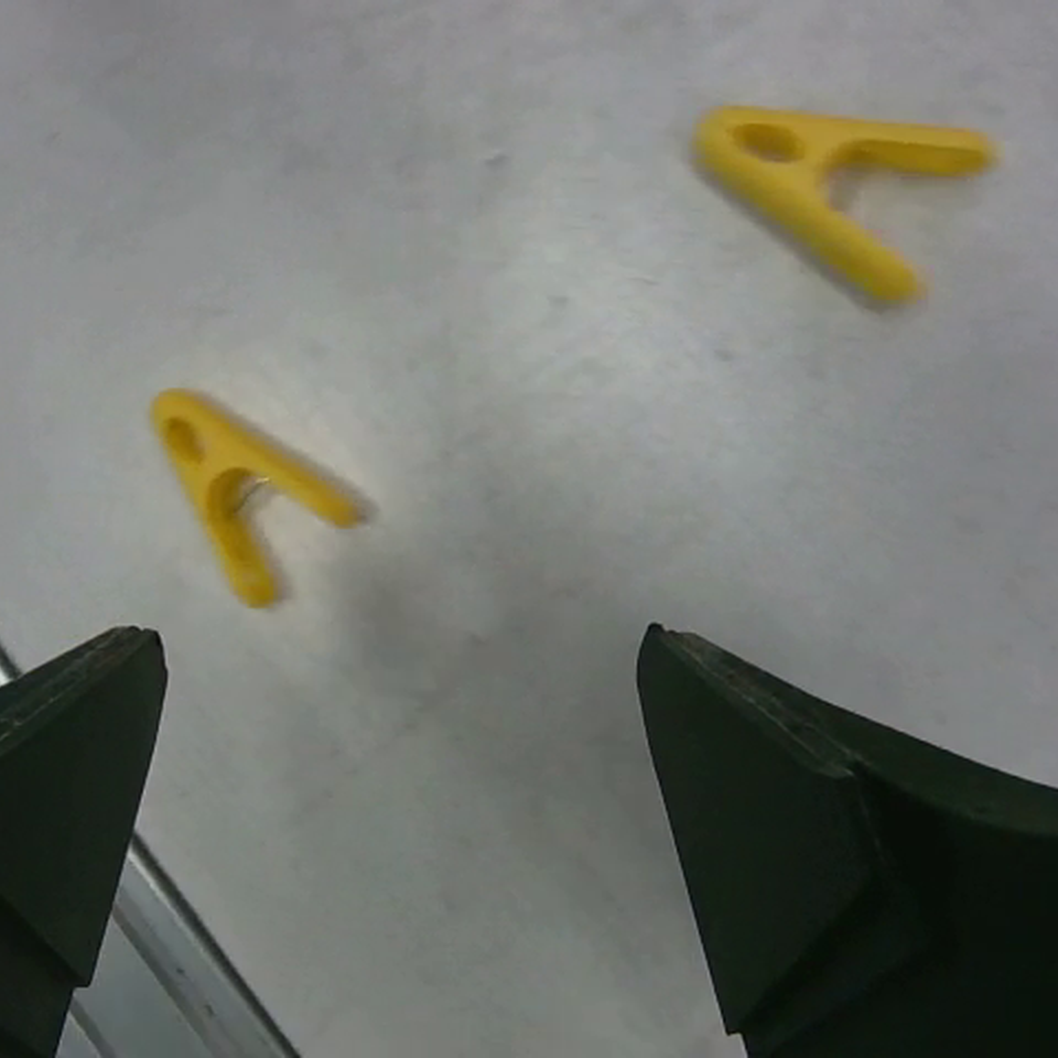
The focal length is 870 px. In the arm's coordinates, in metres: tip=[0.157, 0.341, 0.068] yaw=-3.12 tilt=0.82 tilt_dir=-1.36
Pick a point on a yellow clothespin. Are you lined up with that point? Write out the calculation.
Yellow clothespin: at (217, 450)
Spot straight below the gripper: (439, 586)
Gap right in the image: about -0.052 m
Gap up in the image: about 0.033 m
Image right, in the arm's axes = (cos(yaw), sin(yaw)) = (cos(-3.12), sin(-3.12)) = (-1.000, -0.022)
Image up, in the arm's axes = (-sin(yaw), cos(yaw)) = (0.022, -1.000)
Move = gap right * image right + gap up * image up = -0.052 * (-1.000, -0.022) + 0.033 * (0.022, -1.000) = (0.053, -0.032) m
Goal = tip + move = (0.157, 0.341) + (0.053, -0.032) = (0.210, 0.309) m
Length of the move = sqrt(0.053^2 + (-0.032)^2) = 0.062 m
Lined up (within 0.02 m)? 0.062 >= 0.02, so no
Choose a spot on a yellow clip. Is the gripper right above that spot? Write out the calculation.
Yellow clip: at (774, 155)
Spot straight below the gripper: (439, 586)
Gap right in the image: about 0.073 m
Gap up in the image: about 0.096 m
Image right, in the arm's axes = (cos(yaw), sin(yaw)) = (cos(-3.12), sin(-3.12)) = (-1.000, -0.022)
Image up, in the arm's axes = (-sin(yaw), cos(yaw)) = (0.022, -1.000)
Move = gap right * image right + gap up * image up = 0.073 * (-1.000, -0.022) + 0.096 * (0.022, -1.000) = (-0.071, -0.098) m
Goal = tip + move = (0.157, 0.341) + (-0.071, -0.098) = (0.086, 0.243) m
Length of the move = sqrt((-0.071)^2 + (-0.098)^2) = 0.121 m
Lined up (within 0.02 m)? 0.121 >= 0.02, so no
